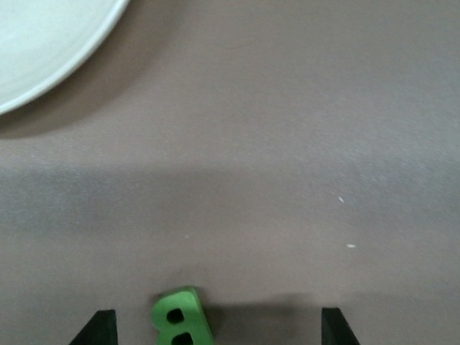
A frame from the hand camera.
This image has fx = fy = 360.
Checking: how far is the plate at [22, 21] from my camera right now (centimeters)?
16.6 centimeters

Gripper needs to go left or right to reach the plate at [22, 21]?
left

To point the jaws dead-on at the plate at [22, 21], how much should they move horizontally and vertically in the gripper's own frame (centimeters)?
left by 9.1 centimeters, up by 13.4 centimeters

